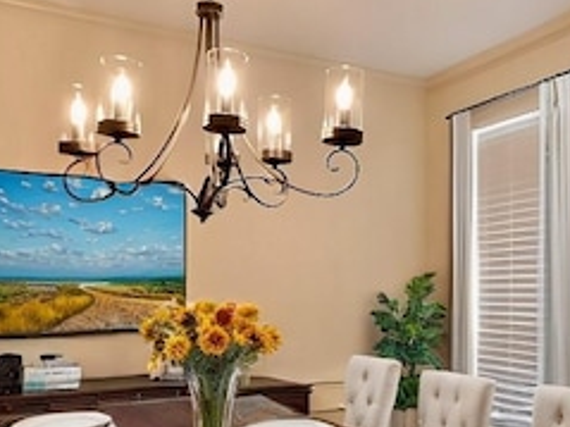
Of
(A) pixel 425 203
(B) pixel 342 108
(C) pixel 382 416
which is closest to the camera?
(B) pixel 342 108

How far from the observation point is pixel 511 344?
403cm

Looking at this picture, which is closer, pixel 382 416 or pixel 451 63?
pixel 382 416

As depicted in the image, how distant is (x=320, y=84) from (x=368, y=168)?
25.1 inches

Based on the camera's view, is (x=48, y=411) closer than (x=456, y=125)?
Yes

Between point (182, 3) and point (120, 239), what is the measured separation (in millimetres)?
1319

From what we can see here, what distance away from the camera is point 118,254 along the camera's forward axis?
4006 millimetres

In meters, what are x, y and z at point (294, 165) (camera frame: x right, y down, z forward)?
(0.08, -0.29, 4.50)

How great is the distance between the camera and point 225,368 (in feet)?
6.13

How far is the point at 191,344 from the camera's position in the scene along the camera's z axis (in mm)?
1835

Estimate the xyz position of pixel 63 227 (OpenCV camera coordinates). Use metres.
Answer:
(-1.16, 0.10, 3.90)

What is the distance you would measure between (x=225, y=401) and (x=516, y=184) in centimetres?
278

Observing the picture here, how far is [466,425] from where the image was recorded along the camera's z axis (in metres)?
2.35

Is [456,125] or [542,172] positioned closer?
[542,172]

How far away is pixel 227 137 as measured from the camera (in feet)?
7.36

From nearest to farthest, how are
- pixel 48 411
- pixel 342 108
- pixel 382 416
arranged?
1. pixel 342 108
2. pixel 382 416
3. pixel 48 411

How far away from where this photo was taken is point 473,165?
4.47 m

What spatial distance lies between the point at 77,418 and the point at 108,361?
149 centimetres

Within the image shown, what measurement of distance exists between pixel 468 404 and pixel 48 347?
238 centimetres

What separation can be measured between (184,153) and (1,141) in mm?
954

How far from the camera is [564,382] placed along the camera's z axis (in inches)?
134

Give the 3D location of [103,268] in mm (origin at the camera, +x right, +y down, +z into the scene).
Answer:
(-974, 319, 3963)

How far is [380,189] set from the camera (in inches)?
188
